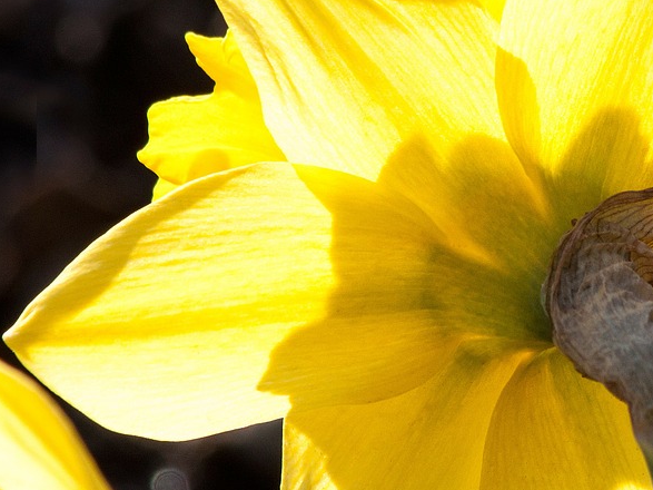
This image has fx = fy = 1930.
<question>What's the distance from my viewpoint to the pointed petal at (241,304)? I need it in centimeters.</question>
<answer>Roughly 18.8 centimeters.</answer>
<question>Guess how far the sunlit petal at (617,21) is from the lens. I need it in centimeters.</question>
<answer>Roughly 18.9 centimeters.</answer>
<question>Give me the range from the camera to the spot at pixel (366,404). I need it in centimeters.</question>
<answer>Roughly 19.7 centimeters.</answer>
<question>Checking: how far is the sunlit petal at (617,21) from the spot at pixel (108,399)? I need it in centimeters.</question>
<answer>Roughly 6.2 centimeters.</answer>
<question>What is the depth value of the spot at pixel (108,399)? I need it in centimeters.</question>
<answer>Roughly 18.8 centimeters.</answer>
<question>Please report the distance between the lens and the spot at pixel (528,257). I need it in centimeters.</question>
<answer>Roughly 19.8 centimeters.</answer>
